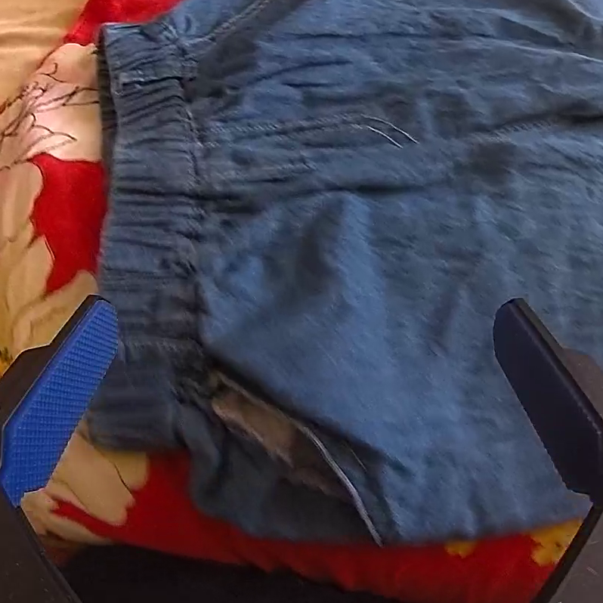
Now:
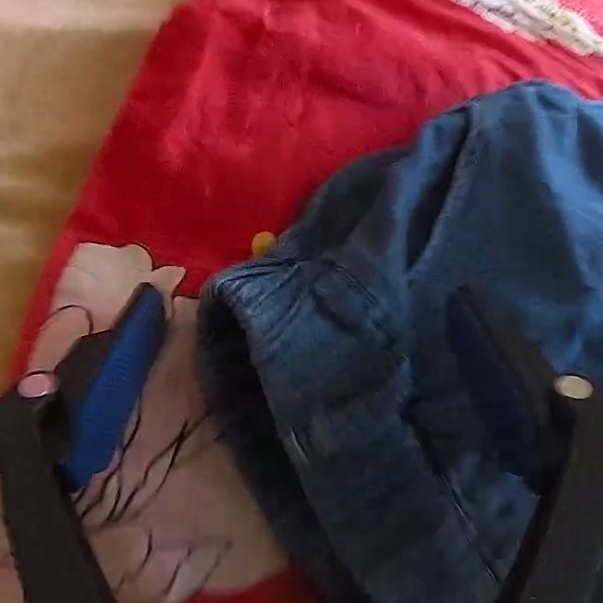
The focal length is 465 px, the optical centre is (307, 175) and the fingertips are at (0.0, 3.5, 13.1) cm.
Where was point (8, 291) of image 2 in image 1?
[25, 72]
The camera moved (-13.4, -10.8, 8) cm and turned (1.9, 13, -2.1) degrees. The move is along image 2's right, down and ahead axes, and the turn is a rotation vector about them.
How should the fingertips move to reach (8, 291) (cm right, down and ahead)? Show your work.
In image 1: (25, 72)
Lens distortion: too large to triangulate
Depth: about 13.2 cm
Right of the camera: about -10.3 cm
Down from the camera: about 4.0 cm
From the fingertips = (right, down, depth) - fingertips = (-10.3, 4.0, 13.2) - (0.0, 3.5, 13.1) = (-10.3, 0.5, 0.1) cm
Would closing now pinch that exact spot? no
